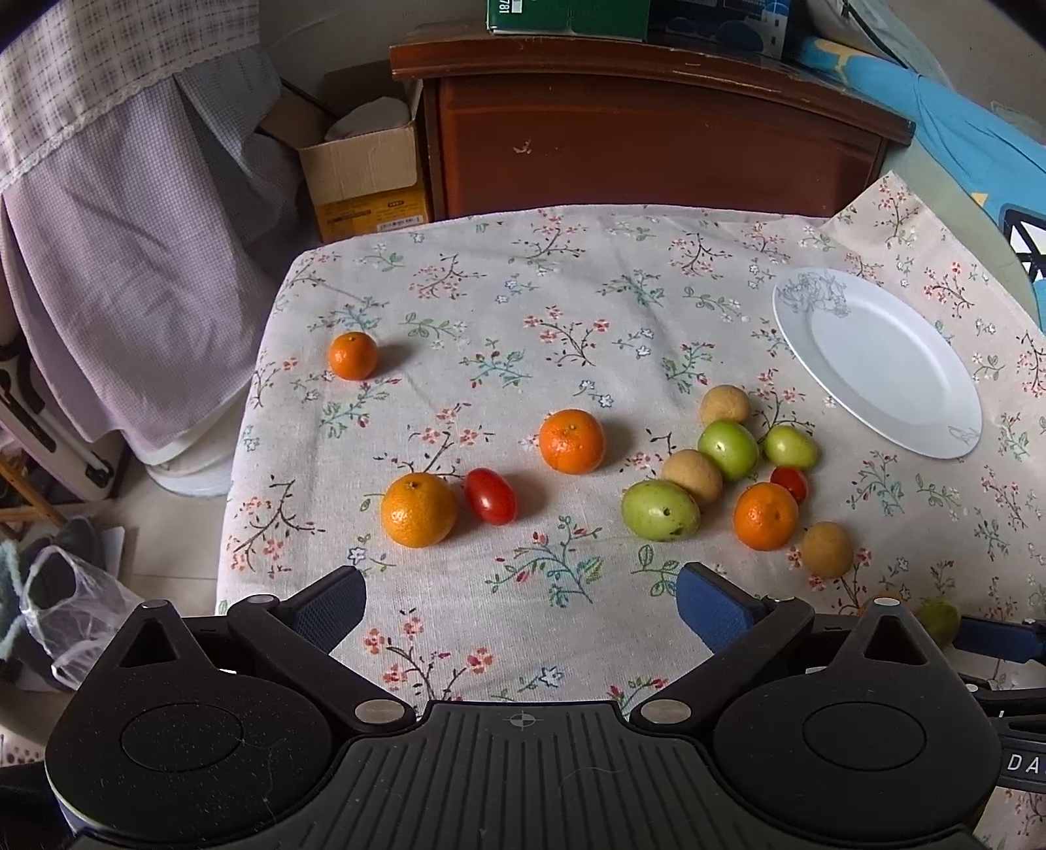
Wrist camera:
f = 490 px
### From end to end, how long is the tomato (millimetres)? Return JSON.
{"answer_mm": 30}

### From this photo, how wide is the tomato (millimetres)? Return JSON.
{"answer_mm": 21}

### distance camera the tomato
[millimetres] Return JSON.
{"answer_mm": 219}

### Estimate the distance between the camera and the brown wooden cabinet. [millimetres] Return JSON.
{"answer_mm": 325}

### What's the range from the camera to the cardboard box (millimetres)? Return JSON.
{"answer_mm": 435}

